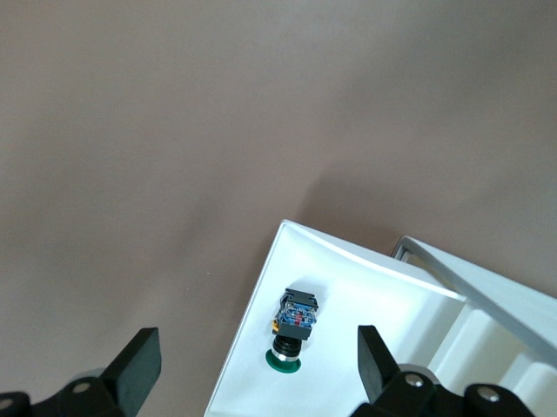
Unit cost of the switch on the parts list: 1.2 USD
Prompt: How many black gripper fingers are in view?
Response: Two black gripper fingers are in view.

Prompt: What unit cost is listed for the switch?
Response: The listed unit cost is 1.2 USD.

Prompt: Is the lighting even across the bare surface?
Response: No, it has soft shadows and brighter patches.

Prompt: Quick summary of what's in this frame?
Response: A push-button switch with a green cap and a blue-and-black body lies in a white tray on a brownish-grey surface, with black gripper fingers at the bottom edge.

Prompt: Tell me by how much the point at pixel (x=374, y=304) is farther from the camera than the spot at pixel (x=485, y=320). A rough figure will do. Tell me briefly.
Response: Close to 7 cm.

